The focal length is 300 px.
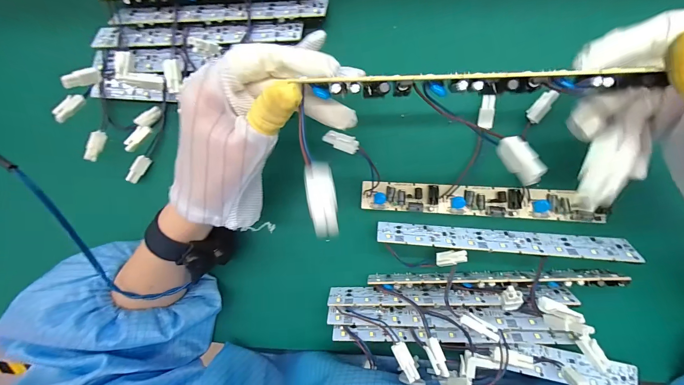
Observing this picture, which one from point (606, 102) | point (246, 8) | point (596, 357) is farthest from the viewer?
point (246, 8)

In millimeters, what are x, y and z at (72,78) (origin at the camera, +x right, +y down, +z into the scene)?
(-208, -88, 232)

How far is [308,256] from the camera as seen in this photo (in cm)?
30.9

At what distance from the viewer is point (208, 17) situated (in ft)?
0.83

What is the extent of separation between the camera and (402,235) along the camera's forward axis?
0.810 ft

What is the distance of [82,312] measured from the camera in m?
0.21

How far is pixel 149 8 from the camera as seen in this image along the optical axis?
0.878ft

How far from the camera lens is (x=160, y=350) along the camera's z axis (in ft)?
0.87

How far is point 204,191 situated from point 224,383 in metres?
0.16

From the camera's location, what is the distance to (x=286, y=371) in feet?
0.94

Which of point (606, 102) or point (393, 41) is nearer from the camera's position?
point (606, 102)

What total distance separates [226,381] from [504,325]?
8.79 inches

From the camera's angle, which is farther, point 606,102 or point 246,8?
point 246,8

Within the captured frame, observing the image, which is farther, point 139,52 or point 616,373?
point 139,52

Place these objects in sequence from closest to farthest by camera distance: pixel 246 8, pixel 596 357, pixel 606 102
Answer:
pixel 606 102 < pixel 596 357 < pixel 246 8

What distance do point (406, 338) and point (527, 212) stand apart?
142mm

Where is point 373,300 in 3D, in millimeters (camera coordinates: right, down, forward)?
(26, 89, 249)

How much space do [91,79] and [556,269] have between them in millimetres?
409

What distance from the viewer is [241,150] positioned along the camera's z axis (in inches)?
6.70

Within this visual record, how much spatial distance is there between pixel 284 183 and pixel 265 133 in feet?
0.41

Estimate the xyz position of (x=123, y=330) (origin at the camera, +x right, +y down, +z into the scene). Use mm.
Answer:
(-157, 99, 216)

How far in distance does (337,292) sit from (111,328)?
0.555 ft

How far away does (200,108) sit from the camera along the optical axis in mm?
165
